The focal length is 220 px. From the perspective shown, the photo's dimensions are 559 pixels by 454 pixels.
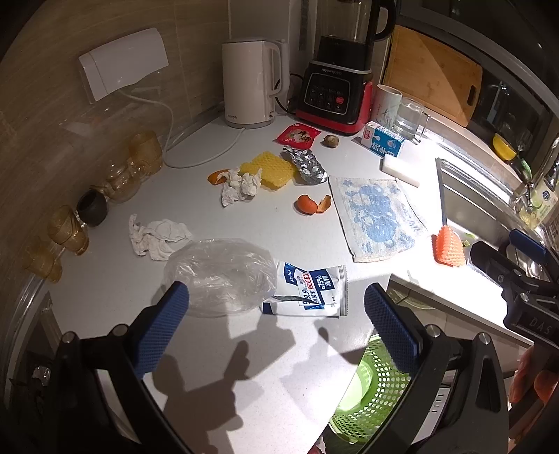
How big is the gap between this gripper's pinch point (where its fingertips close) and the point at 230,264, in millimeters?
133

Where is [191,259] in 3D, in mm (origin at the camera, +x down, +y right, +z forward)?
(40, -105, 255)

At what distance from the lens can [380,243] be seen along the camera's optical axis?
32.9cm

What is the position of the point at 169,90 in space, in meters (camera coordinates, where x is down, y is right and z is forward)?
(-0.345, -0.267, 0.412)

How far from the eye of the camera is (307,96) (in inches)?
20.08

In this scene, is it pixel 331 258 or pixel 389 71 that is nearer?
pixel 331 258

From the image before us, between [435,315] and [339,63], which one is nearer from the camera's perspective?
[435,315]

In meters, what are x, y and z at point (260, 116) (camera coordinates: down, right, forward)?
(-0.297, -0.042, 0.524)

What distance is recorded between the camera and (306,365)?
222 millimetres

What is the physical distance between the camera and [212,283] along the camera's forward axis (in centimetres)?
28.4

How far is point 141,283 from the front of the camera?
0.279 metres

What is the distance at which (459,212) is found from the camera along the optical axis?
1.855ft

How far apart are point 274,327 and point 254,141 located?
423 millimetres

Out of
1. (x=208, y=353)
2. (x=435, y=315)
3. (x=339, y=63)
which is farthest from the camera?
(x=339, y=63)

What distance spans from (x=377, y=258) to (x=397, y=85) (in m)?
0.707

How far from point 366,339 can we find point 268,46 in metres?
0.600

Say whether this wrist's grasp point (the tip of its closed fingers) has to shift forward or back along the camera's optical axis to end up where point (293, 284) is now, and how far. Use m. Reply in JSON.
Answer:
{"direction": "forward", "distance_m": 0.142}

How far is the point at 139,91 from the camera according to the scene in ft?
1.113

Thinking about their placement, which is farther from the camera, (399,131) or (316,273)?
(399,131)

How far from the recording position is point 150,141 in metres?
0.389

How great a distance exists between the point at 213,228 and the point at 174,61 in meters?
0.442

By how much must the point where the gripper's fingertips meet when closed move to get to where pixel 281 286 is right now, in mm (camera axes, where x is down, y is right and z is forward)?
(40, 8, 137)

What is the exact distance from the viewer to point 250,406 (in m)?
0.188

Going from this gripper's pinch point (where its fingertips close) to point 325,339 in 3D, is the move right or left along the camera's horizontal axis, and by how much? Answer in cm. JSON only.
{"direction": "right", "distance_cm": 6.4}

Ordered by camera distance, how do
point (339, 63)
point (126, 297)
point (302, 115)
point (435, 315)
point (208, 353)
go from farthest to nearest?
point (302, 115) > point (339, 63) > point (435, 315) > point (126, 297) > point (208, 353)

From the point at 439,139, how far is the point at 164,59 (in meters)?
0.853

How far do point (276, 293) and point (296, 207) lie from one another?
16.4 cm
